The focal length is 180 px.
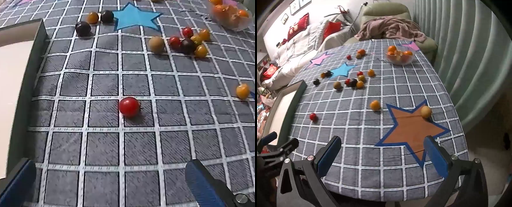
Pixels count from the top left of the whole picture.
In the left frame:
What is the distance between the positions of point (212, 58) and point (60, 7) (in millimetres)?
343

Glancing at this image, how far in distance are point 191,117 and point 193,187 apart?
0.405ft

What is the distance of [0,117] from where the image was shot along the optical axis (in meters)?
0.18

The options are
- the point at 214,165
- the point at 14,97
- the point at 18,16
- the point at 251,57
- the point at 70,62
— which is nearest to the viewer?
the point at 214,165

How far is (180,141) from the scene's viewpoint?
0.19 meters

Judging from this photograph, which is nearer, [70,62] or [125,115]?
[125,115]

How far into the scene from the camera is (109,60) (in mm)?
255

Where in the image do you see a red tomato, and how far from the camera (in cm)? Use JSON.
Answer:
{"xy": [129, 106], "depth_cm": 19.2}

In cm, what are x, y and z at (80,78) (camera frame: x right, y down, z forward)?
(-6.2, -3.3, 23.1)

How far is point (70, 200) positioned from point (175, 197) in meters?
0.10

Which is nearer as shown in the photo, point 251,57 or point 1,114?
point 1,114

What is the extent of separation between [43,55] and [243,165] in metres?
0.32

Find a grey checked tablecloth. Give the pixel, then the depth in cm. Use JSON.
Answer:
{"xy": [108, 142], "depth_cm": 18.5}

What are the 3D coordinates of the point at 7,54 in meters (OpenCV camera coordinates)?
(-0.205, -0.087, 0.252)

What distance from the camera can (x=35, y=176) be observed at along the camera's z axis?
0.10m

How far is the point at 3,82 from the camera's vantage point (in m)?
0.22

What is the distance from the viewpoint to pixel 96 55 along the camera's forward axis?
0.836 ft

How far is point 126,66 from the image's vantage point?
0.25 metres

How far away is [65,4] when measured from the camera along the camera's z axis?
36.4 centimetres
